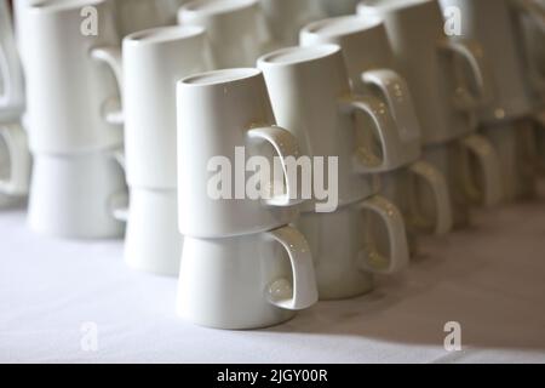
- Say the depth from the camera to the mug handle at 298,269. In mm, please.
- about 1190 mm
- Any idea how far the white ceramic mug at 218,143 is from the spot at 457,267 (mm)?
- about 227 mm
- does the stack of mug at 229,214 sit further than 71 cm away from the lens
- yes
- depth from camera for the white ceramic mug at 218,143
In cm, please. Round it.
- about 119 cm
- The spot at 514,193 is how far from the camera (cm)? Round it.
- about 147 cm
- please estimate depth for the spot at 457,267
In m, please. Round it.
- about 1.32 m
